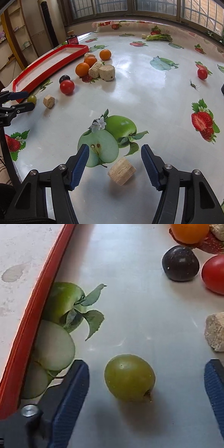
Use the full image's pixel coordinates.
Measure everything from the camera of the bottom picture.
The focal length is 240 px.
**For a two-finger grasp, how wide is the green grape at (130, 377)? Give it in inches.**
Looks like 1.1 in.

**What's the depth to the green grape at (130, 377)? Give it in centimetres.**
11.3 cm, roughly.

